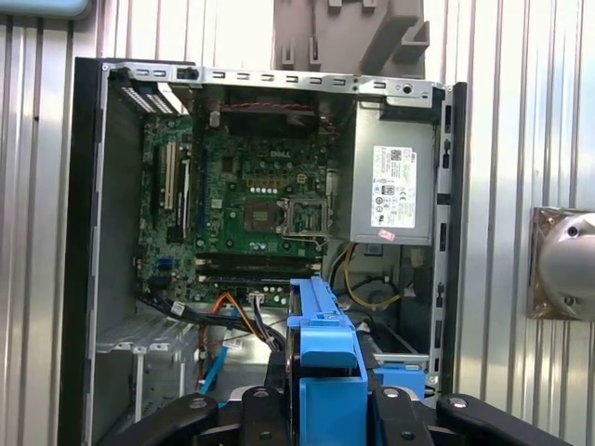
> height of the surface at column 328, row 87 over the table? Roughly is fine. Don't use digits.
seventeen centimetres
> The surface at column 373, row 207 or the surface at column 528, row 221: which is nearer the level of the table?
the surface at column 528, row 221
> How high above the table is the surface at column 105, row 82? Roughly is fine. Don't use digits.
seventeen centimetres
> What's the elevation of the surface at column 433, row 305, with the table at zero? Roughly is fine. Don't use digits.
seventeen centimetres
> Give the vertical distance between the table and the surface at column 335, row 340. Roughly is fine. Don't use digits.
thirty-nine centimetres
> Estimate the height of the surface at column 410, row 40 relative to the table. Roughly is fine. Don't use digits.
four centimetres
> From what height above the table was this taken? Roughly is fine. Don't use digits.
fifty-one centimetres
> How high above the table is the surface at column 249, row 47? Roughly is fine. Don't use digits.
zero centimetres
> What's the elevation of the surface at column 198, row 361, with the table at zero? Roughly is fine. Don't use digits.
eight centimetres
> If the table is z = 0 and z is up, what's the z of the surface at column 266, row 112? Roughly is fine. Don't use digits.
sixteen centimetres
